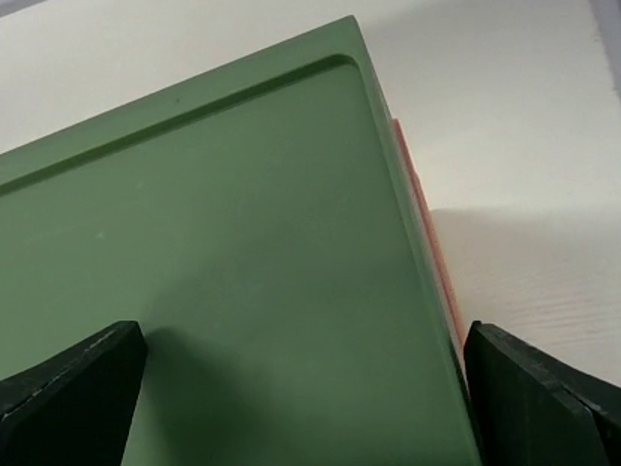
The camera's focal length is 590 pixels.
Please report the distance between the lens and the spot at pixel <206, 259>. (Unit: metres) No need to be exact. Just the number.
0.15
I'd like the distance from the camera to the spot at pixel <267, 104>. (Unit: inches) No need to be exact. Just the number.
6
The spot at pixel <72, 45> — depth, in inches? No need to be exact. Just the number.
18
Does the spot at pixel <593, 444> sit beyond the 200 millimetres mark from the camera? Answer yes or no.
no
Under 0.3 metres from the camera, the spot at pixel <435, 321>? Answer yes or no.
yes
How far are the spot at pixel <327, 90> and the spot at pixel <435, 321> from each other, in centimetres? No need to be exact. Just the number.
6
